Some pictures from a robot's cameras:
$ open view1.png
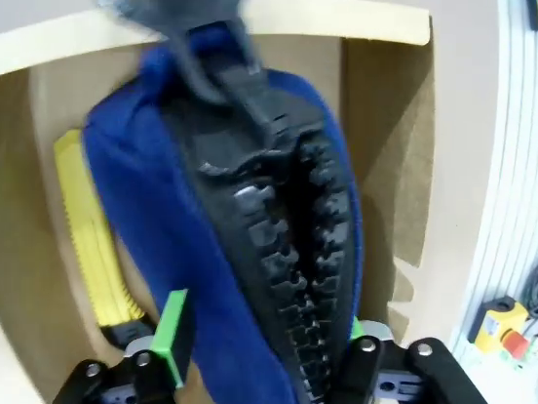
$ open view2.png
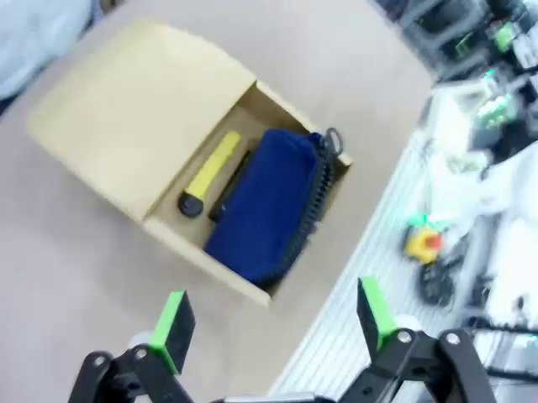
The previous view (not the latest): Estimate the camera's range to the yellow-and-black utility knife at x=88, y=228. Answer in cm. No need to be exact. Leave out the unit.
18
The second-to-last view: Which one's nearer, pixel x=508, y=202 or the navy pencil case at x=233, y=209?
navy pencil case at x=233, y=209
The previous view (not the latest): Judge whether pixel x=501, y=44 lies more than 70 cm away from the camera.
no
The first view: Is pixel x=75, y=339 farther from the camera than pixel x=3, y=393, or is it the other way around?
pixel x=75, y=339
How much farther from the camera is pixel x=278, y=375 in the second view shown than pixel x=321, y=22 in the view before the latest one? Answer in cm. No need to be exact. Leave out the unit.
34
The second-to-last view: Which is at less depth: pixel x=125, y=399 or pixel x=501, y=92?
pixel x=125, y=399
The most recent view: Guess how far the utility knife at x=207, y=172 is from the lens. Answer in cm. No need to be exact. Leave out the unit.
42
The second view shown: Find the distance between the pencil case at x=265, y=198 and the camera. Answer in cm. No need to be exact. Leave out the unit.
38
